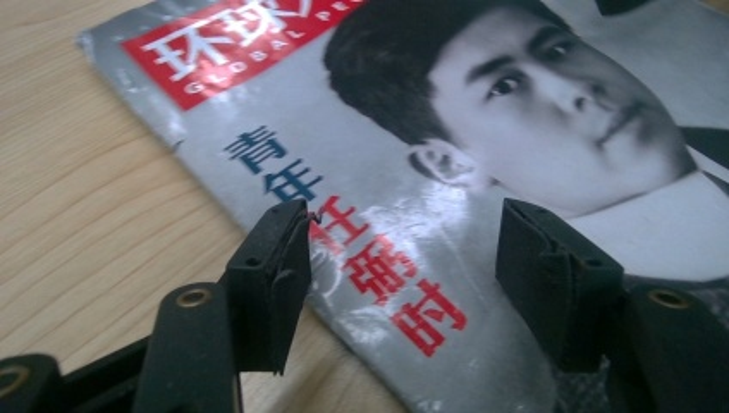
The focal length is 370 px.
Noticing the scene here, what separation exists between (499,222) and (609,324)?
0.055 meters

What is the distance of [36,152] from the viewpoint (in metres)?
0.139

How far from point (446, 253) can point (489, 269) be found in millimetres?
14

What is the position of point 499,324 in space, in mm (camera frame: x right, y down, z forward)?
(38, 33, 105)

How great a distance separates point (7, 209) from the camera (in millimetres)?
128

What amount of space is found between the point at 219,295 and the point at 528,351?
82 mm

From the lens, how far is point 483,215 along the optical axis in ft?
0.394

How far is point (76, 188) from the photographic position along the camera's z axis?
132mm

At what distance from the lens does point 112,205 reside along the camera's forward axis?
0.128m

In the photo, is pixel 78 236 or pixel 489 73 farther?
pixel 489 73

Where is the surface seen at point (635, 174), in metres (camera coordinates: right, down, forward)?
(0.092, -0.011, 0.126)

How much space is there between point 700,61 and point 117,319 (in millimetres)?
233

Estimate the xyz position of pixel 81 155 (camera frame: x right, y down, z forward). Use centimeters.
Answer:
(-10.6, -1.9, 13.8)

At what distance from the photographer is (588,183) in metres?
0.125

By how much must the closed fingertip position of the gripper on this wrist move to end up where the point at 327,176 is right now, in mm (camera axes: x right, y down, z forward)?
(-22, -18, 13)

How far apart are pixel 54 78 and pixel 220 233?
0.364 feet

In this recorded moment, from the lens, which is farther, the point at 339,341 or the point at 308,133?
the point at 308,133

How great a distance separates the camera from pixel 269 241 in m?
0.076

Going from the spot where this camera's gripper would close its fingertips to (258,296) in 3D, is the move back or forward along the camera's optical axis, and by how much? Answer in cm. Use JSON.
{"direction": "back", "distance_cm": 4.7}

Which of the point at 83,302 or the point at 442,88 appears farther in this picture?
the point at 442,88

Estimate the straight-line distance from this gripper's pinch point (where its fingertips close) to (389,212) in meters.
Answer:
0.009

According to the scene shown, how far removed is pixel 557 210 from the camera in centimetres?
12.0

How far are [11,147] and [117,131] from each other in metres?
0.039

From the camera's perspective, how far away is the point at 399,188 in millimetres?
125

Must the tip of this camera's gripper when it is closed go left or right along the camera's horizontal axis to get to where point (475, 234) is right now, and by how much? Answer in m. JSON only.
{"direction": "right", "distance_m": 0.025}
